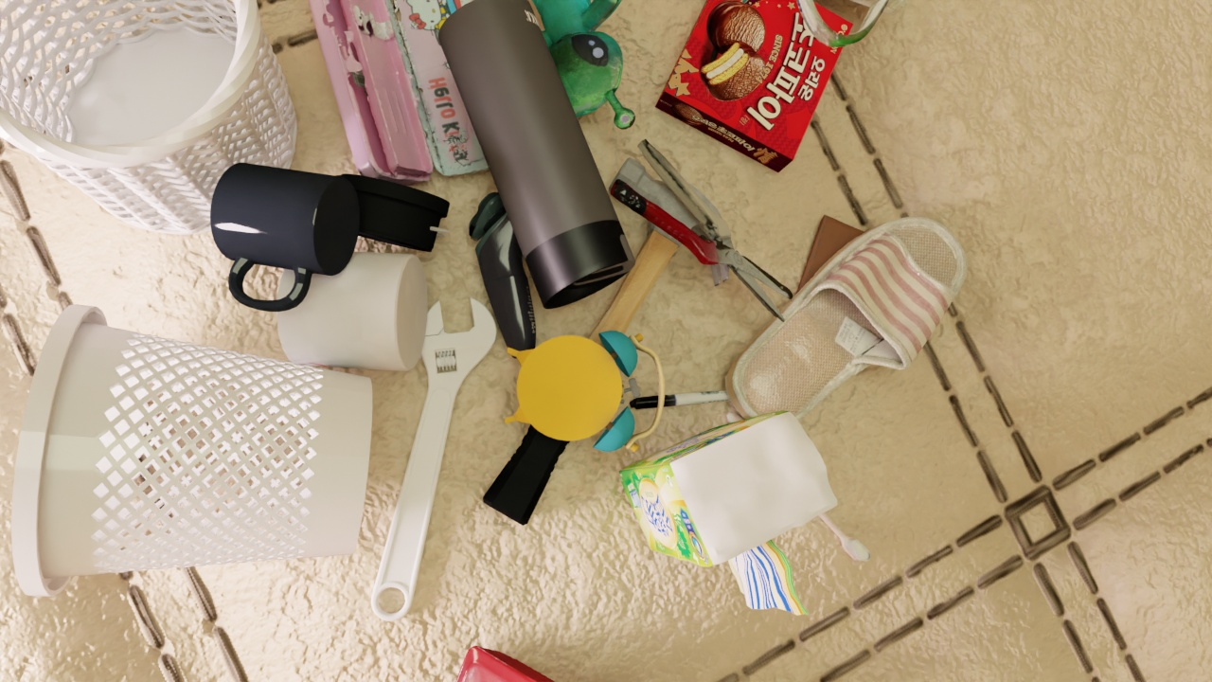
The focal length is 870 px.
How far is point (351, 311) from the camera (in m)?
0.648
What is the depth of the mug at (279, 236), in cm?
62.2
